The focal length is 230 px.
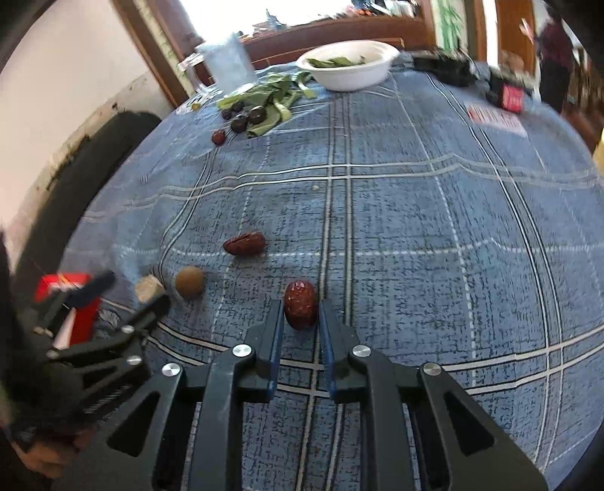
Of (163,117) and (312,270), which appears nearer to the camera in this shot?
(312,270)

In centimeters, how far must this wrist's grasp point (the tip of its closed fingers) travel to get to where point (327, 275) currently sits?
2.8

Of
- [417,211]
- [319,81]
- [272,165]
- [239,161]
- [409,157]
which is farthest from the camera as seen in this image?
[319,81]

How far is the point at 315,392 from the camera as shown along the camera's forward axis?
0.104 metres

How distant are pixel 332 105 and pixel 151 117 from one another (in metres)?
1.307

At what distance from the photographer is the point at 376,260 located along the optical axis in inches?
5.30

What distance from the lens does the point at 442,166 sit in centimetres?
15.7

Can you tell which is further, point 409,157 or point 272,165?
point 272,165

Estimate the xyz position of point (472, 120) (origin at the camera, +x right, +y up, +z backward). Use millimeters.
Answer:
(198, 147, -179)

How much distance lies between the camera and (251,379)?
6.7 centimetres

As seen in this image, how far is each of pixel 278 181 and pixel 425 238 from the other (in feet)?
0.423

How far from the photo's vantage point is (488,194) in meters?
0.131

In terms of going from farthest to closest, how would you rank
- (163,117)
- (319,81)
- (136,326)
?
(163,117)
(319,81)
(136,326)

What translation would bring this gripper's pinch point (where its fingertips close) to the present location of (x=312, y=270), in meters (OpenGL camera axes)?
(0.007, 0.023, -0.014)

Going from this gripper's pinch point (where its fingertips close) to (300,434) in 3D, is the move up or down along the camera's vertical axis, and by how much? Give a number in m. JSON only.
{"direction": "down", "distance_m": 0.060}

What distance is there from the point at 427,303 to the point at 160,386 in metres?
0.128

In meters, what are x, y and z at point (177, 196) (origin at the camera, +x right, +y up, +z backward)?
(-0.138, 0.060, -0.235)

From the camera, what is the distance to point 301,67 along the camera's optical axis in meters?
0.249

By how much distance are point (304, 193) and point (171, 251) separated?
0.128m

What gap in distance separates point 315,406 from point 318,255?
0.297 ft

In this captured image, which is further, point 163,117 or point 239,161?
point 163,117

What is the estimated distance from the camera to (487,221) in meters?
0.121

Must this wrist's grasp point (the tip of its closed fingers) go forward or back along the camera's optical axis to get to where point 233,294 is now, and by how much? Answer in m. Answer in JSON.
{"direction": "forward", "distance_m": 0.021}

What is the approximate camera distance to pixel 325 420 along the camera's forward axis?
9.5 centimetres

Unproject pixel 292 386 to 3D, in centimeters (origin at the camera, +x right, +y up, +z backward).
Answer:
(-0.4, -7.4, -11.0)

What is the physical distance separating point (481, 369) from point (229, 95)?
1.661 ft

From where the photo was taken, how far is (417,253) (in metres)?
0.128
